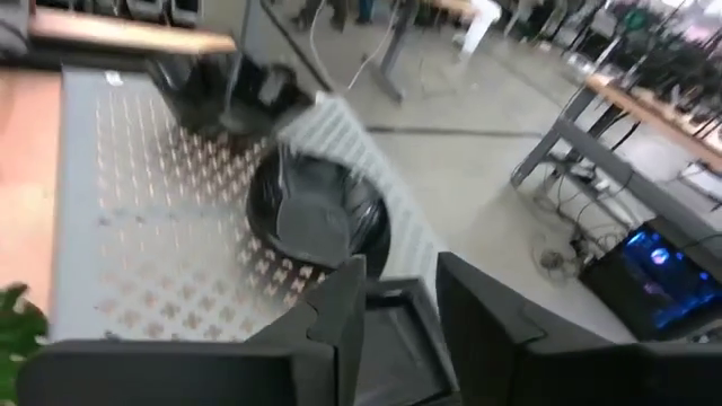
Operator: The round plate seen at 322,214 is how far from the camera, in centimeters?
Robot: The round plate seen at 322,214 sits about 21.7 centimeters away.
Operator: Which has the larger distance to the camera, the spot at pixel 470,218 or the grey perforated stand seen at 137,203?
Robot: The spot at pixel 470,218 is farther.
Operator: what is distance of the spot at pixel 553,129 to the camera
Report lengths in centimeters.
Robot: About 237.3 centimeters.
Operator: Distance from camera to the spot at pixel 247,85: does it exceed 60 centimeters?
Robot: nope
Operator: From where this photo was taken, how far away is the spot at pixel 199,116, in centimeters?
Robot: About 23.5 centimeters from the camera.
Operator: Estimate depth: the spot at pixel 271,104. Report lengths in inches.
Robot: The spot at pixel 271,104 sits about 11.3 inches away.
